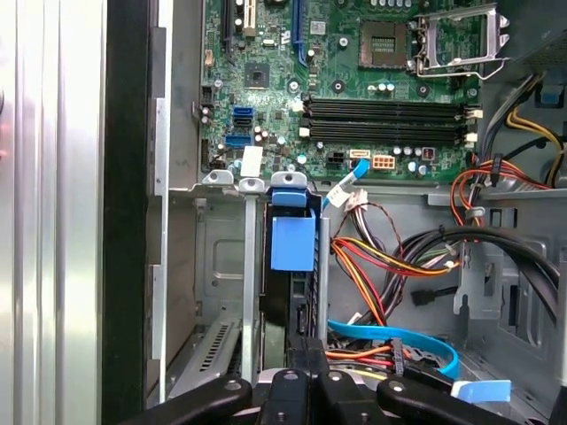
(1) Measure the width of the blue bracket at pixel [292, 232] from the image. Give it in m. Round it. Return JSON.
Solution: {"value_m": 0.02}
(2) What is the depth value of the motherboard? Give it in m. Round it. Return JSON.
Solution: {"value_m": 0.31}
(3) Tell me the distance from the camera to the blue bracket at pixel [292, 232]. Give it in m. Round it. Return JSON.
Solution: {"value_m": 0.17}
